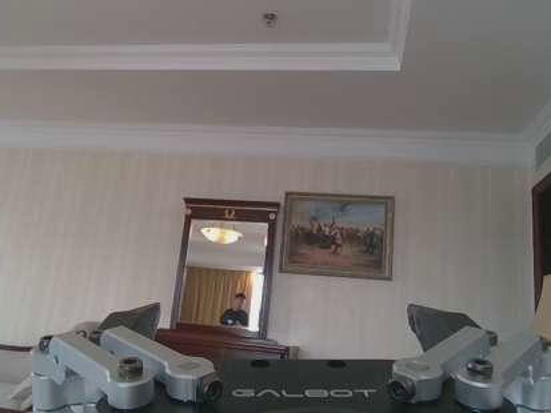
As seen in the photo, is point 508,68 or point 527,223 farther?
point 527,223

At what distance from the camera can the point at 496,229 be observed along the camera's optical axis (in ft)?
12.214

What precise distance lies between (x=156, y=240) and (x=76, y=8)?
1822 millimetres

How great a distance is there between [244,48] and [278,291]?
1.728 meters

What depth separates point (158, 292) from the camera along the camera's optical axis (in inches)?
155.61

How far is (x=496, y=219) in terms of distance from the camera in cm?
374.1

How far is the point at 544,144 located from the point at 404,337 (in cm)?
161.4

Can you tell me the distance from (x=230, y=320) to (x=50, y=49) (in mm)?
2239

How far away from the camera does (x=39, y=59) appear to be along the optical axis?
3413mm

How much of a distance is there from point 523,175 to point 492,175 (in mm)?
210

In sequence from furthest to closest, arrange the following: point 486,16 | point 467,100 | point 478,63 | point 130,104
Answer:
point 130,104 > point 467,100 > point 478,63 > point 486,16

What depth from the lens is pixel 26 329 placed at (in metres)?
4.035

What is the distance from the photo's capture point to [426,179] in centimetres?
388.4

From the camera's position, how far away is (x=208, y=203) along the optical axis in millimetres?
3958

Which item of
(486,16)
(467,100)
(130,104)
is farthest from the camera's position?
(130,104)

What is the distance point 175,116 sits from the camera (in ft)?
13.296

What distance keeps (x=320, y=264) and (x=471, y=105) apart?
1498 millimetres

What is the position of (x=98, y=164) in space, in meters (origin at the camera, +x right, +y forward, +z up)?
(-1.475, 4.305, 0.351)

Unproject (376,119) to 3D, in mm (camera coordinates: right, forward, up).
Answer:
(730, 3781, 632)

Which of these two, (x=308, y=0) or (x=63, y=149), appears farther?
(x=63, y=149)

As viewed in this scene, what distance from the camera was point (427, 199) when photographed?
384.8 centimetres

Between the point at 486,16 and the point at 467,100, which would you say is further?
the point at 467,100

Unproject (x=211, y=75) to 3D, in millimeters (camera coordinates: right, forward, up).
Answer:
(-413, 3353, 851)
